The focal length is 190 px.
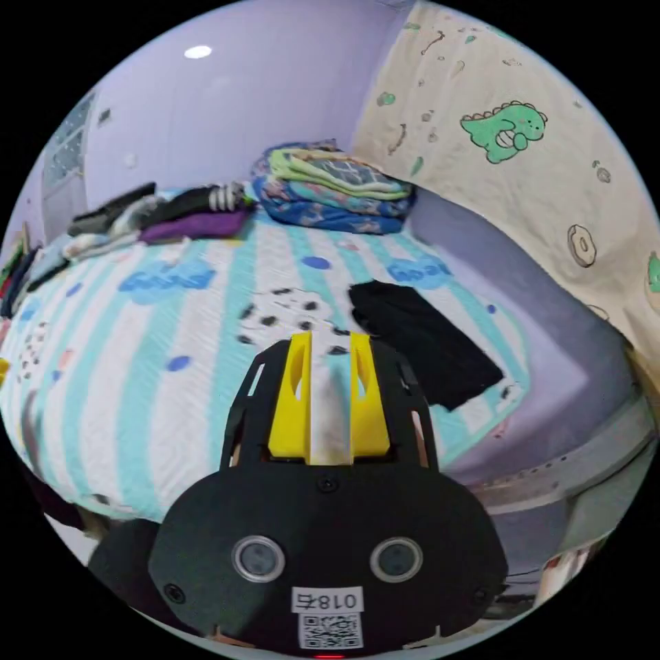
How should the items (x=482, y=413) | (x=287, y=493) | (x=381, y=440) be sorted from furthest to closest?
(x=482, y=413) > (x=381, y=440) > (x=287, y=493)

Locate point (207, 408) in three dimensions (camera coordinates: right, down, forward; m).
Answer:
(-0.165, 0.093, 0.217)

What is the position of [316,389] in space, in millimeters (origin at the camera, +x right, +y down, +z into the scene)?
(-22, 71, 261)

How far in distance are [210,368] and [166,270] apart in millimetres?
338

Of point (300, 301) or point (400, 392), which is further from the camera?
point (300, 301)

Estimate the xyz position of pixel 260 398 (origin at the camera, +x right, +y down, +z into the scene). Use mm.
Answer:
(-30, 25, 77)

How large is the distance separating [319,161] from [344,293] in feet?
1.59

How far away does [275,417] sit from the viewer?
0.229 ft

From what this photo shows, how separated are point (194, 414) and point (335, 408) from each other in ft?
0.62

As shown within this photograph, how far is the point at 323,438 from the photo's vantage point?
0.720 feet

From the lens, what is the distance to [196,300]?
0.34 metres

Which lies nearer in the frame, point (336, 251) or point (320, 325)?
point (320, 325)

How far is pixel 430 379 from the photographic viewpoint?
0.966ft

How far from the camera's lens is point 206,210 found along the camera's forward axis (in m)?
0.44

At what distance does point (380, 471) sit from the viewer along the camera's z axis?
4.8 cm

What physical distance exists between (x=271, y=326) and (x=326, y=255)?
0.30 meters

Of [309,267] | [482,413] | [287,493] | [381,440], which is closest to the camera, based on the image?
[287,493]

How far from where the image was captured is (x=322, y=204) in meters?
0.57

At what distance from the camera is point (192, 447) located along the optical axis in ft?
0.58

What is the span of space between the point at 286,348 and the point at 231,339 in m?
0.24

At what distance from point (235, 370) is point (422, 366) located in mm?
297

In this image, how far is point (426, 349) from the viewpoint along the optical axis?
330 mm

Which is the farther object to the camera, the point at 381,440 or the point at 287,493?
the point at 381,440
